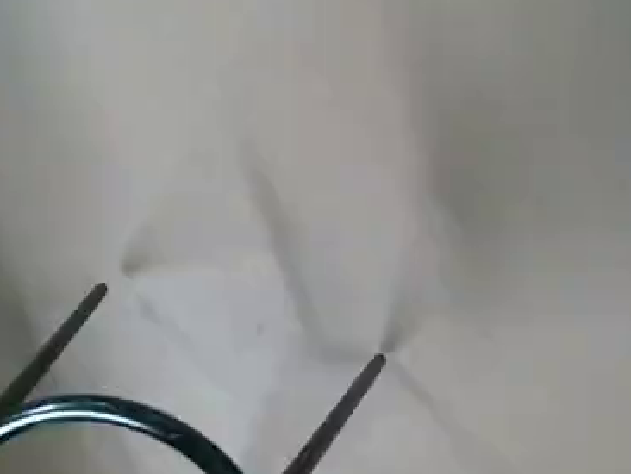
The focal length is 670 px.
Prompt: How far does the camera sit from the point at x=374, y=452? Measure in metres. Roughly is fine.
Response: 0.26 metres

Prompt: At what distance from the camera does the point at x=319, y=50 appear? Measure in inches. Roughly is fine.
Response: 10 inches

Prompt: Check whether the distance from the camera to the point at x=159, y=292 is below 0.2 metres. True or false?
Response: False

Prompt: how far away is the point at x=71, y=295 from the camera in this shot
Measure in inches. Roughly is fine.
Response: 11 inches

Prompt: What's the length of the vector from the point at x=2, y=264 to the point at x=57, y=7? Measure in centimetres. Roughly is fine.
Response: 10 centimetres

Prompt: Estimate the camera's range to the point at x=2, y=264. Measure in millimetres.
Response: 279 millimetres

